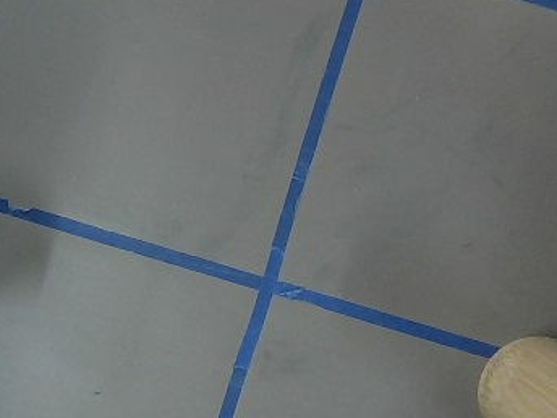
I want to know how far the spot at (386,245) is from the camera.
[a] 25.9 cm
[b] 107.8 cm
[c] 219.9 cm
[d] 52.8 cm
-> [d]
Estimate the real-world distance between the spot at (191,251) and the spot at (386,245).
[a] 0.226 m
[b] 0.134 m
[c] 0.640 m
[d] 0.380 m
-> [b]
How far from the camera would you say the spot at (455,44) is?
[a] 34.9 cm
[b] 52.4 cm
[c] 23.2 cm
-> [b]
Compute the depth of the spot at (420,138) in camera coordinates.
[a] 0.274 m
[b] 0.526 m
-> [b]
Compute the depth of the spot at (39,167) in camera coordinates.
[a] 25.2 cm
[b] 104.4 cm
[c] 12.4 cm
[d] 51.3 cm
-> [d]
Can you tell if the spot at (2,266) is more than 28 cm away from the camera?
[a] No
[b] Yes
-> [b]
